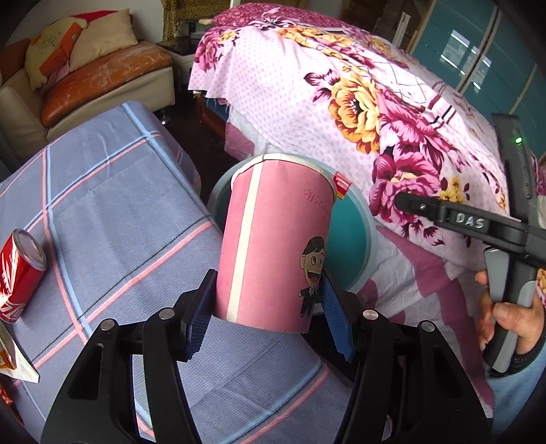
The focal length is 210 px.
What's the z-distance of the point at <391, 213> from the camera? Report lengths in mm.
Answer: About 271 millimetres.
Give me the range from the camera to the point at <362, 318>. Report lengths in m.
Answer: About 0.072 metres.
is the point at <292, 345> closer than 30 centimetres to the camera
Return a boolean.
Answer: True
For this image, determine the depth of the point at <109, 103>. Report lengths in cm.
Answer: About 56.9 centimetres.
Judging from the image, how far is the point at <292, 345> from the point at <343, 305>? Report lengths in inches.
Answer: About 3.4 inches.
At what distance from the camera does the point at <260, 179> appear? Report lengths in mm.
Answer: About 98 millimetres.
